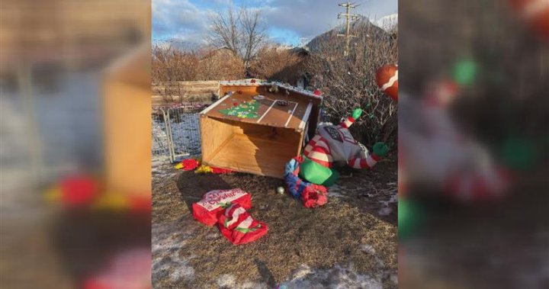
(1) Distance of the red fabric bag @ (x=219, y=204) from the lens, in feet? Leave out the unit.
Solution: 13.7
